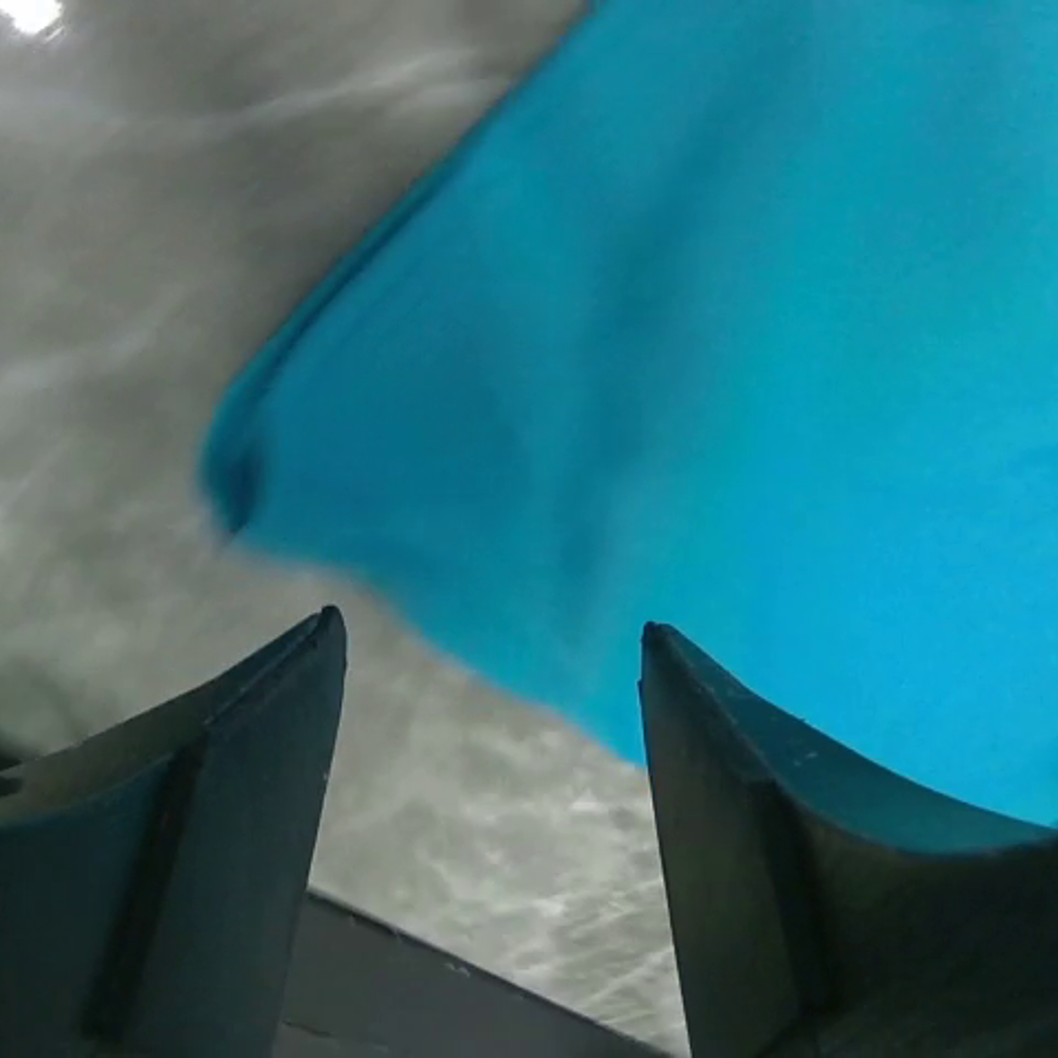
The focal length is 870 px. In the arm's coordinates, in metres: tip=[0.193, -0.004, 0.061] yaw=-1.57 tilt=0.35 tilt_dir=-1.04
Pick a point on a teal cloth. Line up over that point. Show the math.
Teal cloth: pixel (801, 336)
Where the gripper would land: (425, 458)
Gap right in the image ≈ 0.086 m
Gap up in the image ≈ 0.020 m
Image right, in the arm's axes = (cos(yaw), sin(yaw)) = (cos(-1.57), sin(-1.57)) = (0.001, -1.000)
Image up, in the arm's axes = (-sin(yaw), cos(yaw)) = (1.000, 0.001)
Move = gap right × image right + gap up × image up = 0.086 × (0.001, -1.000) + 0.020 × (1.000, 0.001) = (0.020, -0.086) m
New position = tip + move = (0.193, -0.004) + (0.020, -0.086) = (0.213, -0.090) m
Length of the move = √(0.020² + (-0.086)²) = 0.088 m
Lined up to begin with (within 0.02 m)? 0.088 ≥ 0.02, so no
